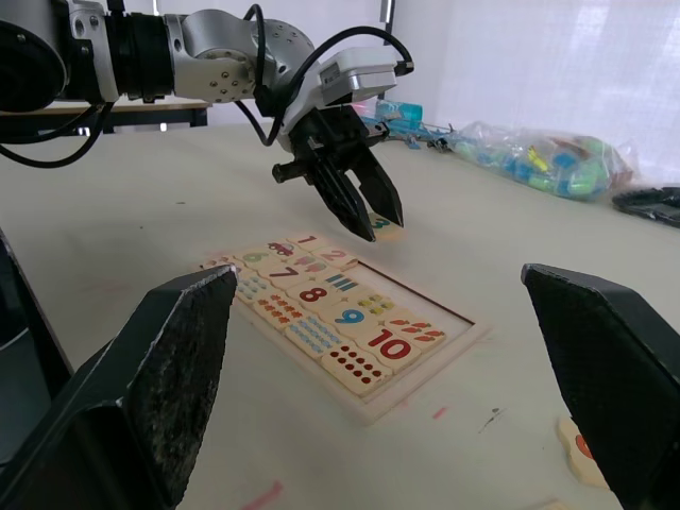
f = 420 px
What's the depth of the surface at column 317, row 317 in this frame in metres? Digits only.
0.281
How far away from the viewer does the surface at column 317, row 184 sit in metres? Digits only.
0.355
Could you estimate how far the surface at column 334, row 181 is from the camera in metres? Digits only.
0.337
